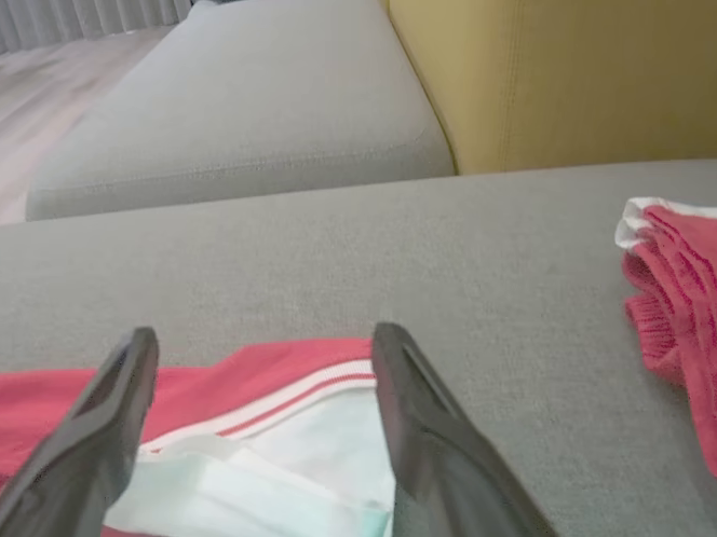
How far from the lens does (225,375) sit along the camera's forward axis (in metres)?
0.246

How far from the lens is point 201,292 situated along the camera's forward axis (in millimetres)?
336

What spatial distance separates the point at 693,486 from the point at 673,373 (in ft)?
0.153

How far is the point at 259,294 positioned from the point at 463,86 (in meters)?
0.420

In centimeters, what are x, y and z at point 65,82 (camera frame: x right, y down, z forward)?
(-145.7, -94.4, 249.3)

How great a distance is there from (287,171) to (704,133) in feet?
1.348

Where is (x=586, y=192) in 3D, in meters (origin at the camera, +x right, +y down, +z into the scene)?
(0.165, -0.055, 0.431)

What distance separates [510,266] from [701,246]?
0.101m

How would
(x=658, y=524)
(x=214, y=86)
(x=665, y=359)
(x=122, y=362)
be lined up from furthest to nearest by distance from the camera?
(x=214, y=86) > (x=665, y=359) > (x=658, y=524) > (x=122, y=362)

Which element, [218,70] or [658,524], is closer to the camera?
[658,524]

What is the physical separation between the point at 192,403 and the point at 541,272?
218 millimetres

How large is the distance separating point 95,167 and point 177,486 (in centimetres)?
56.2

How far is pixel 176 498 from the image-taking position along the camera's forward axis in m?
0.193

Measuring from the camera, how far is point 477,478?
7.6 cm

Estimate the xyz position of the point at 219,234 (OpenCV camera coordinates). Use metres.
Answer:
(-0.107, -0.027, 0.403)

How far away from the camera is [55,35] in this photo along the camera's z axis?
341.5 cm

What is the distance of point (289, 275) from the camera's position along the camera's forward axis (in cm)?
34.6

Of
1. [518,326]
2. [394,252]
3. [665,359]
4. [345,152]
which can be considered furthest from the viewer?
[345,152]

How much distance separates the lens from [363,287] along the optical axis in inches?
13.06

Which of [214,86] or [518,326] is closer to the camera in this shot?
[518,326]

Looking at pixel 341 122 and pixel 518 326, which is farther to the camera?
pixel 341 122

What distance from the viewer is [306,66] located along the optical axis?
2.746ft

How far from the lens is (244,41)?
1.017 meters
